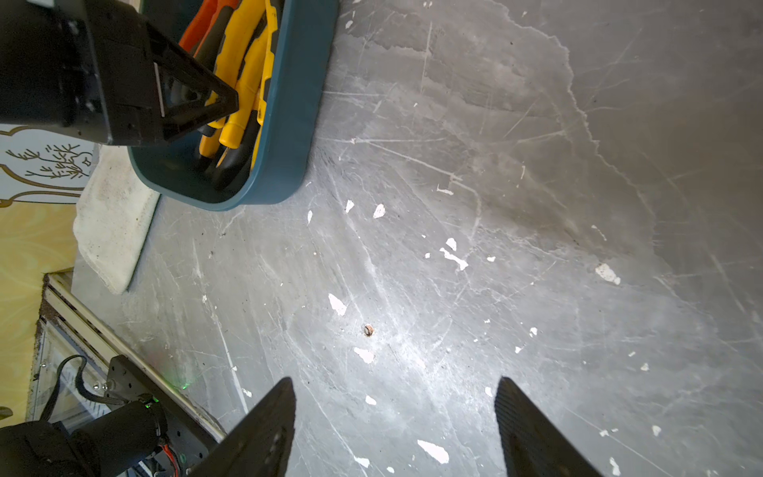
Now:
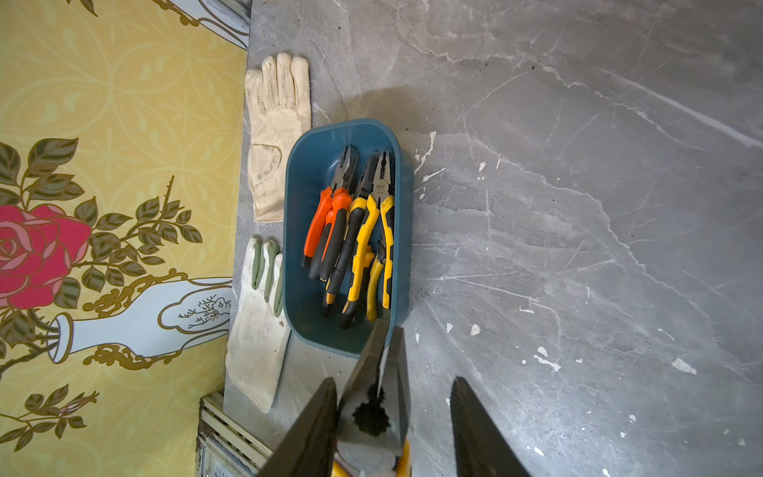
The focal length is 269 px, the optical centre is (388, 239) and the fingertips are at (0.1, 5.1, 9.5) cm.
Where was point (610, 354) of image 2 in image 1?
[529, 253]
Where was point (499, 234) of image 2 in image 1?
[434, 85]
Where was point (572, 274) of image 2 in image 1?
[510, 147]
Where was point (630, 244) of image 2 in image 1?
[589, 112]
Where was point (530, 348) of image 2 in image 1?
[439, 238]
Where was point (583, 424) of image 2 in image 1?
[477, 335]
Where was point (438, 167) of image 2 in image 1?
out of view
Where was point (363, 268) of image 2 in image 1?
[250, 111]
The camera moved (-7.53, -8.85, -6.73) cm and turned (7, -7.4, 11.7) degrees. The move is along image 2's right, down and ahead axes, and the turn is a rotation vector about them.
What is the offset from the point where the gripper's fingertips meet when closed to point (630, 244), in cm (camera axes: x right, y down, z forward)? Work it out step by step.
In image 1: (589, 112)
Lens distortion: small
With the camera's turn undone = (589, 112) rotated by (-7, 7.4, -11.7) degrees = (605, 97)
Parallax in y = 97 - 244 = -147 px
Pixels from centre = 97 - 239 = -142 px
Depth = (focal length · move down - pixels from centre · move ahead) / parallax = (269 · (-8.85) - (-142) · (-6.73)) / (-147) = (-2380.65 - 955.66) / (-147) = -3336.31 / (-147) = 22.7 cm
Right of the camera = (x - centre x) · depth / focal length = (630 - 388) · 22.7 / 269 = 20.4 cm
Down from the camera = (y - centre y) · depth / focal length = (244 - 239) · 22.7 / 269 = 0.4 cm
Offset = (right, down, depth) - fingertips = (20.4, 0.4, 22.7) - (0.1, 5.1, 9.5) = (20.3, -4.7, 13.2) cm
Would the fingertips close on that exact spot? no
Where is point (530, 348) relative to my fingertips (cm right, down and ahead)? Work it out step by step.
In image 1: (439, 238)
Lens distortion: small, but non-square pixels can throw off triangulation
Estimated depth ≈ 27.1 cm
Right of the camera ≈ 14.3 cm
Down from the camera ≈ 10.2 cm
Offset = (right, down, depth) - fingertips = (14.3, 10.2, 27.1) - (0.1, 5.1, 9.5) = (14.2, 5.1, 17.6) cm
Would the fingertips close on that exact spot? no
